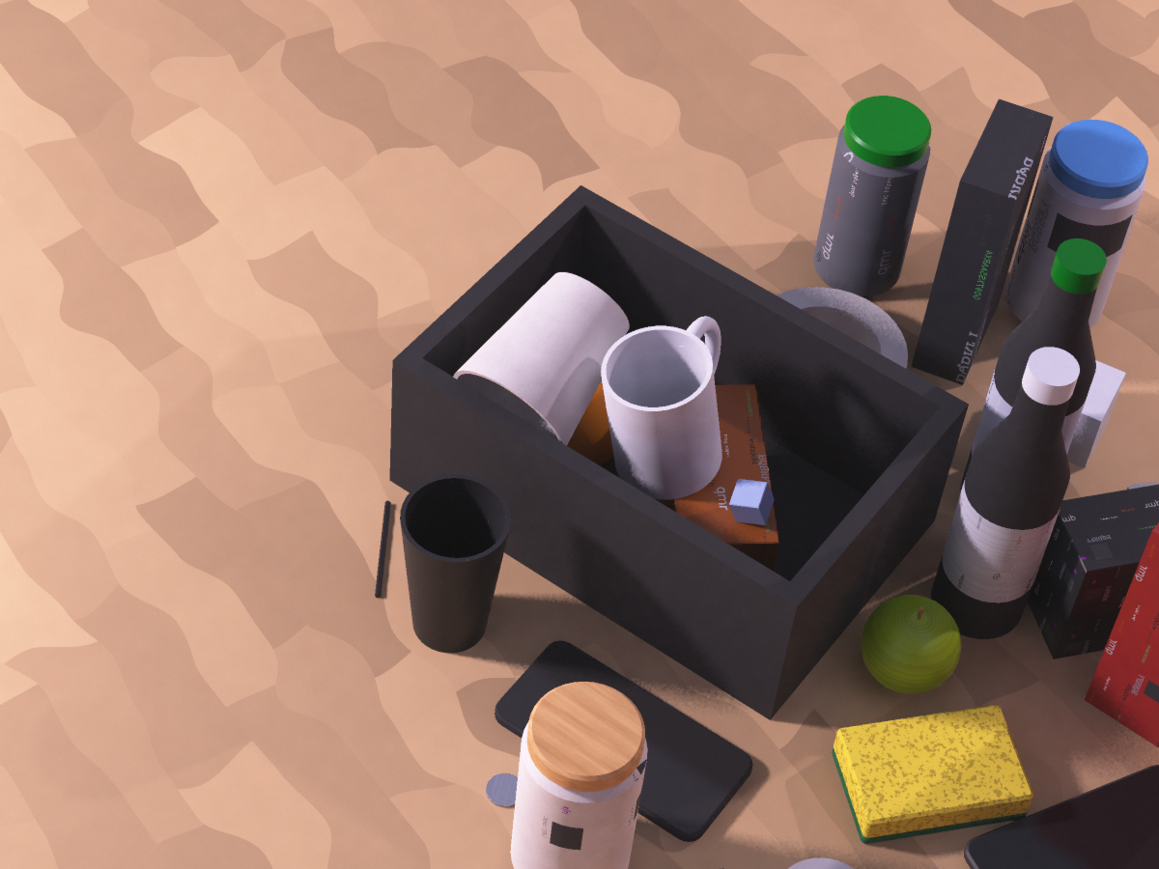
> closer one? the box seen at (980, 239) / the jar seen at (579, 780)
jar
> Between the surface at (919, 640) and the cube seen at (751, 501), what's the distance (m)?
0.13
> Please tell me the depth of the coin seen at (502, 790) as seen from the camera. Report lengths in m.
1.53
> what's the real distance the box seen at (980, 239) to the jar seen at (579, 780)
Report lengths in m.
0.50
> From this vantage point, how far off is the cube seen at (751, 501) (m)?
1.56
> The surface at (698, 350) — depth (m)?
1.56
